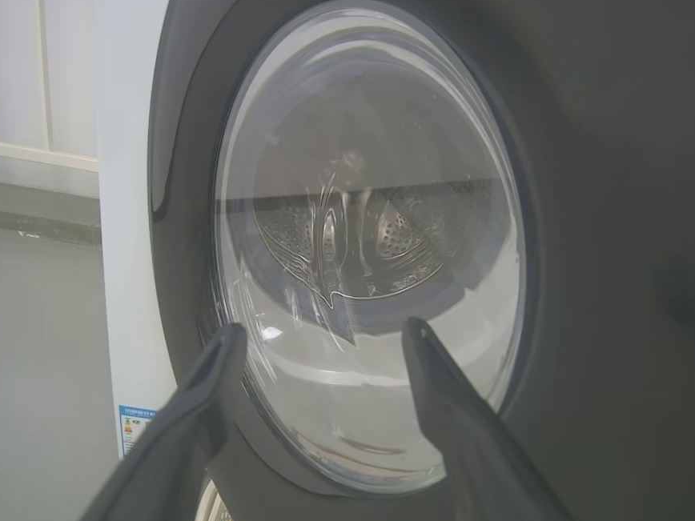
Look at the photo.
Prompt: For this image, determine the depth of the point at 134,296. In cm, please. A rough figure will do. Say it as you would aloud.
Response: Forty-four centimetres.

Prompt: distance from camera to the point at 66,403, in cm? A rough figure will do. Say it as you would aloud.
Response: Sixty-six centimetres.

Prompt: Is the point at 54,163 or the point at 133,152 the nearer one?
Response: The point at 133,152.

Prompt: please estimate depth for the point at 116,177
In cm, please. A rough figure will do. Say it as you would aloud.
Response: Thirty-nine centimetres.

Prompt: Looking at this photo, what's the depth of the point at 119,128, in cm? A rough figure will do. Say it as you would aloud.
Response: Thirty-seven centimetres.

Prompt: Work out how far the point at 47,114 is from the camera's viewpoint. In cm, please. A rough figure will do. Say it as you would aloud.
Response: One hundred five centimetres.

